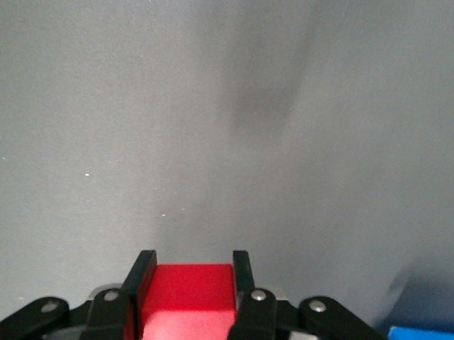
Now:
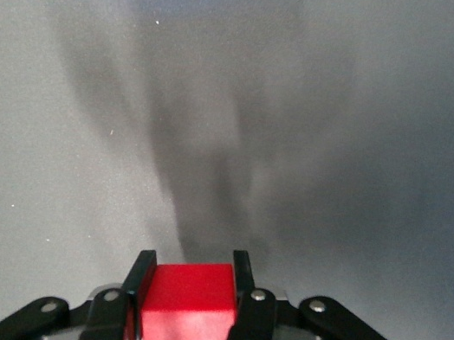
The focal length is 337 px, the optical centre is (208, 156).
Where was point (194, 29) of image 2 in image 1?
hidden
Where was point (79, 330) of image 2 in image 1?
on the gripper
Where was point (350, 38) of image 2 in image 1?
hidden
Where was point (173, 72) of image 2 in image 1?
hidden
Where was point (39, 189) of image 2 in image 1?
hidden
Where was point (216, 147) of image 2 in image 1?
hidden
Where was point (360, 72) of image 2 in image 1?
hidden
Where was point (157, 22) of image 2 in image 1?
hidden
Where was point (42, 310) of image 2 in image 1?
on the gripper
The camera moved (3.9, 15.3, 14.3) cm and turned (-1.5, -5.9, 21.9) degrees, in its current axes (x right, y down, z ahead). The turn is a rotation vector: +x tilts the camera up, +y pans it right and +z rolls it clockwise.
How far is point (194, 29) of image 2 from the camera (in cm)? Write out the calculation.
Match in image 1: hidden, so can't triangulate
Depth ≈ 16.2 cm
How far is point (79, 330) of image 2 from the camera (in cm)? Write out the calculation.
Match in image 1: it moves with the camera, so can't triangulate
Depth ≈ 10.5 cm
